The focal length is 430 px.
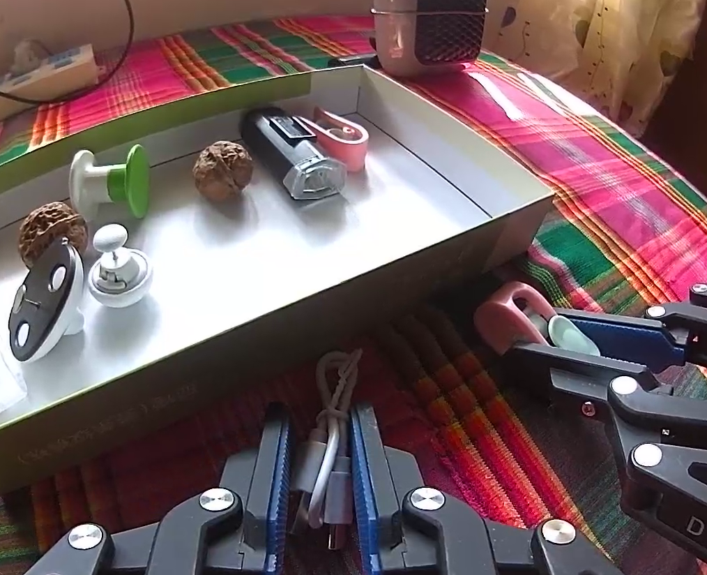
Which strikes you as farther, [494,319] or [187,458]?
[494,319]

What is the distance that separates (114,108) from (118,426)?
0.261 meters

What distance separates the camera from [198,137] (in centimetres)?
20.9

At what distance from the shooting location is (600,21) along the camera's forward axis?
54.6 centimetres

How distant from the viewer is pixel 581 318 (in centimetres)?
13.9

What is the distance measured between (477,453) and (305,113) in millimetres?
204

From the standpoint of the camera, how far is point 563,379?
4.72 inches

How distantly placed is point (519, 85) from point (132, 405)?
1.398 ft

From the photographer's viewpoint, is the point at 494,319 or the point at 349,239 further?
the point at 349,239

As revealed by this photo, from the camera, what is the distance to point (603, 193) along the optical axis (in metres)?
0.247

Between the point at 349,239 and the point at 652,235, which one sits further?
the point at 652,235

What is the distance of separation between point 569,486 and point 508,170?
13.6cm

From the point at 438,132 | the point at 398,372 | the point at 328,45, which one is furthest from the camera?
the point at 328,45

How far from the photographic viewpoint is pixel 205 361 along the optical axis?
0.106 meters

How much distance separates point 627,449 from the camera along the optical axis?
85 millimetres

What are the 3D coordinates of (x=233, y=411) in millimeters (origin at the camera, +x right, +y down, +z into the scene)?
(-37, 38, 126)

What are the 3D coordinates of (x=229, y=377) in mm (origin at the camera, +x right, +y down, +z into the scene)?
(-35, 26, 118)

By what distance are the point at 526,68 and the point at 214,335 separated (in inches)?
30.87

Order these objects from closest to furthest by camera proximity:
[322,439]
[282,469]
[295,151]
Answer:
1. [282,469]
2. [322,439]
3. [295,151]

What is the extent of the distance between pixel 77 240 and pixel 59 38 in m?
0.378

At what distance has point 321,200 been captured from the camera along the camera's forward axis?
200mm

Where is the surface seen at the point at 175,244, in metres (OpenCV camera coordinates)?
(-0.075, -0.019, 0.170)

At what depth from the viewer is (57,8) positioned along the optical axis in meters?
0.304
